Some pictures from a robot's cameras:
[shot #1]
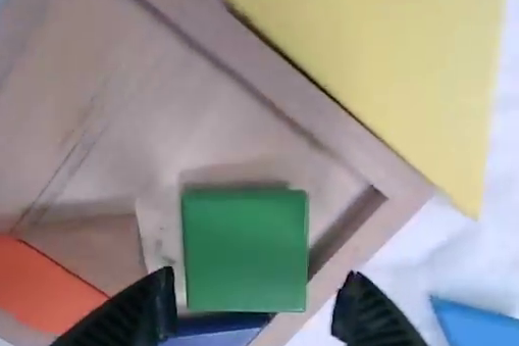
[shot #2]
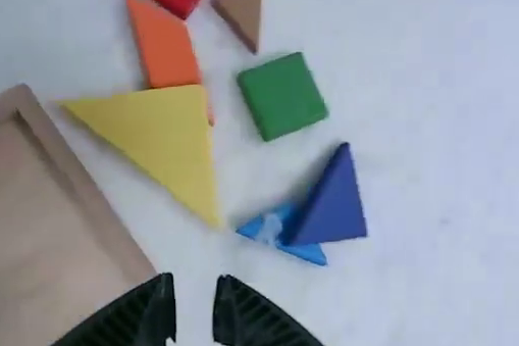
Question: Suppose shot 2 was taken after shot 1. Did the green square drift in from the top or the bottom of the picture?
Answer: The bottom.

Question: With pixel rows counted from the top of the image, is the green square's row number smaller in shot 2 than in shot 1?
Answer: Yes.

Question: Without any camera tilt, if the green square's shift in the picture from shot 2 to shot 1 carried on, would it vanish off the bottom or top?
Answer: Bottom.

